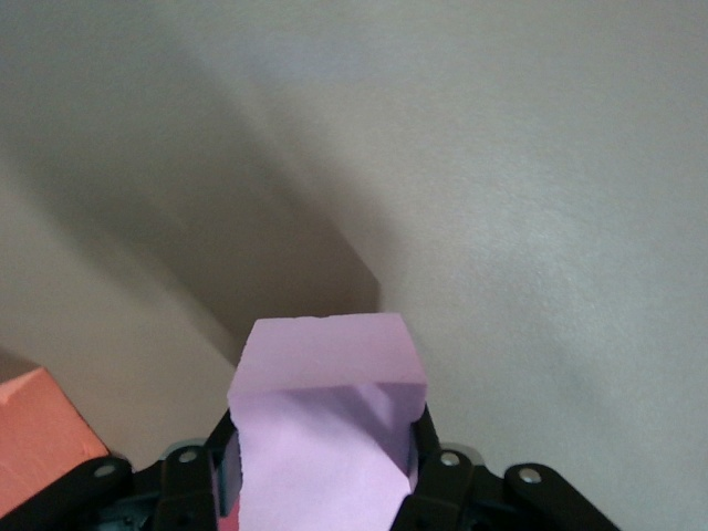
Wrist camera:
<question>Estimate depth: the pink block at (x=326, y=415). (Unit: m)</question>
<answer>0.127 meters</answer>
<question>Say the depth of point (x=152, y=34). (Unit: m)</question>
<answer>0.165 meters</answer>
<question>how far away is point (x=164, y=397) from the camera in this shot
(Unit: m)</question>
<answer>0.227 meters</answer>
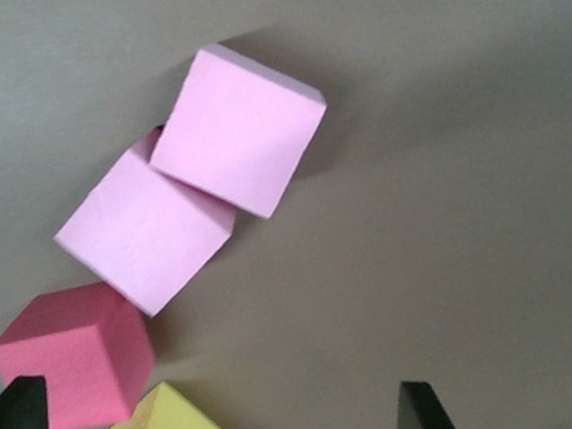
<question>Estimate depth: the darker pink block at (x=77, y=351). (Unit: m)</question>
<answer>0.307 meters</answer>
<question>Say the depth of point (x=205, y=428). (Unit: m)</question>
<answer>0.381 meters</answer>
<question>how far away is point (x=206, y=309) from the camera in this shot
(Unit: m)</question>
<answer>0.365 meters</answer>
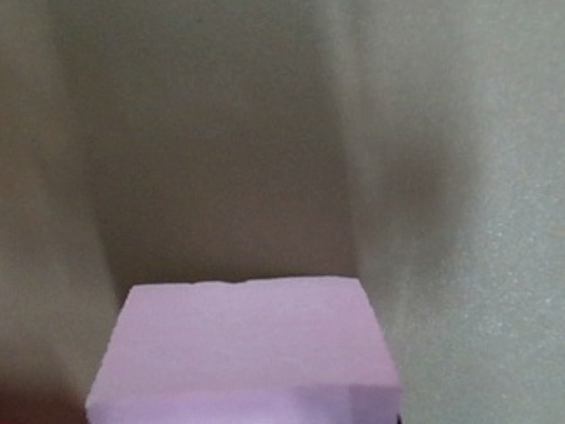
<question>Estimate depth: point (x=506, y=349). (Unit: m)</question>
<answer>0.185 meters</answer>
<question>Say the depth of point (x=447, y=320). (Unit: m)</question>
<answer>0.185 meters</answer>
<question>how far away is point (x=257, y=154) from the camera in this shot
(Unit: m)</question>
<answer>0.179 meters</answer>
